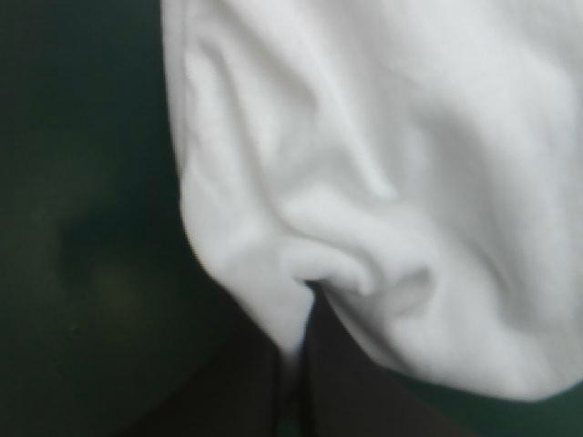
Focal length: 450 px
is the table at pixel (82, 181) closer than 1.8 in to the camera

No.

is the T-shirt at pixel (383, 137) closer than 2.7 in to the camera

No.

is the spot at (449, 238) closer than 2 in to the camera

No.

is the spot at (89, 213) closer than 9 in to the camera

Yes.

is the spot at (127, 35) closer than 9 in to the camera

Yes.

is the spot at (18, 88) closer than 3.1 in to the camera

No.

